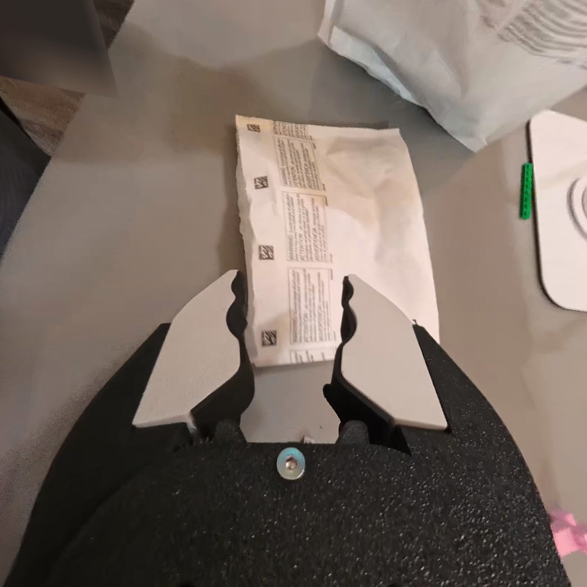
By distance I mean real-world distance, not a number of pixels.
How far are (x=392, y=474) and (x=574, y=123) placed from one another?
17.86 inches

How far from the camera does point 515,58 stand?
0.16 metres

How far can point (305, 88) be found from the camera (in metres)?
0.23

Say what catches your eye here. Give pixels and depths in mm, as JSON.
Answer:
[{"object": "white plate", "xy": [559, 241], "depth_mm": 254}, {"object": "table", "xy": [143, 222], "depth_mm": 184}, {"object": "green strip", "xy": [525, 195], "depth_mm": 255}, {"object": "flat paper bag", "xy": [343, 228], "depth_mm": 192}]

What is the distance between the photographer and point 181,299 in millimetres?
181

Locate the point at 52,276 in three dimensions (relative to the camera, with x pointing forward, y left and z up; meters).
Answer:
(0.168, 0.164, 0.012)

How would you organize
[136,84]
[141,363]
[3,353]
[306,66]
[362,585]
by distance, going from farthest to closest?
1. [306,66]
2. [136,84]
3. [3,353]
4. [141,363]
5. [362,585]

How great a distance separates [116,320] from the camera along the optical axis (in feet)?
0.56

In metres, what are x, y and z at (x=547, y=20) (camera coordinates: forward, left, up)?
(0.137, -0.141, 0.151)

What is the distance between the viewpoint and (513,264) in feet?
0.80

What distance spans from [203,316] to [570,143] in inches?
17.08

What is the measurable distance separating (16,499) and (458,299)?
0.34 m

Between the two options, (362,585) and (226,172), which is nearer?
(362,585)

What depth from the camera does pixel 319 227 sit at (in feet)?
0.61

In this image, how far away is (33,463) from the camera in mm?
149

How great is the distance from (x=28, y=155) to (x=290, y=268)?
0.698 feet

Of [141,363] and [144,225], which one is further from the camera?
[144,225]

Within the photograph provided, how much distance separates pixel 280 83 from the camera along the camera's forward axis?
22.6 centimetres
